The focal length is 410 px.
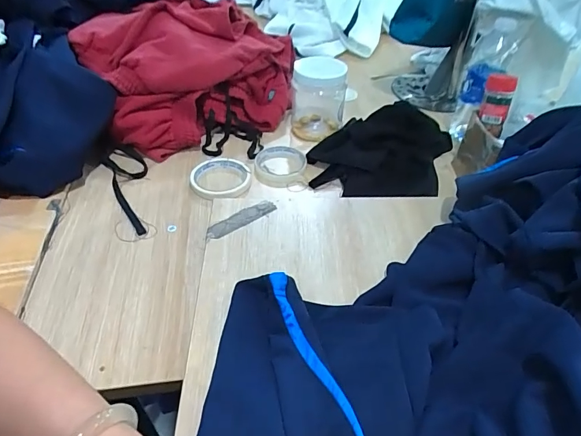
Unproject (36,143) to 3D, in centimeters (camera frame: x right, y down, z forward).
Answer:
(-37.3, -11.0, 60.1)

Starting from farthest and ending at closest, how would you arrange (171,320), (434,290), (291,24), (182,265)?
(291,24), (182,265), (171,320), (434,290)

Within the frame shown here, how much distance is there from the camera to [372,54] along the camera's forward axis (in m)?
1.007

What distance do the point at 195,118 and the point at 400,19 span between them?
0.439m

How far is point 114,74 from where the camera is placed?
2.208 feet

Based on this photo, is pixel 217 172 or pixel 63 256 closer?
pixel 63 256

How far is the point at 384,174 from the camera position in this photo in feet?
2.187

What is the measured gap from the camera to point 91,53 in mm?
703

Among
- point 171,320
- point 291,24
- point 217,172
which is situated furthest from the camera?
point 291,24

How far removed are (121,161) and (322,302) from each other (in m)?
0.446

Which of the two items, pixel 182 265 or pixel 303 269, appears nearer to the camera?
pixel 303 269

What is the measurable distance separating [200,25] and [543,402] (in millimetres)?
717

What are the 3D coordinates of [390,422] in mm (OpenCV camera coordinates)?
(80, 164, 329)

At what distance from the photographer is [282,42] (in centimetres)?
76.8

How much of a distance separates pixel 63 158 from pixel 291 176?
346 mm

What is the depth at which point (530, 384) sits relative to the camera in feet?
1.009

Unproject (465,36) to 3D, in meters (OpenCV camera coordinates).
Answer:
(0.338, -0.352, 0.792)

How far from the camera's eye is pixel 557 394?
0.952ft

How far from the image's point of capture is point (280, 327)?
40.3 centimetres

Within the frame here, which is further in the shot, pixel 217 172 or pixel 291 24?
pixel 291 24

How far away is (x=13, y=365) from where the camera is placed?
289 millimetres

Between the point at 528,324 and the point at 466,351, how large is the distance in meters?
0.053

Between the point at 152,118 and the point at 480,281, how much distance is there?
54.1 centimetres
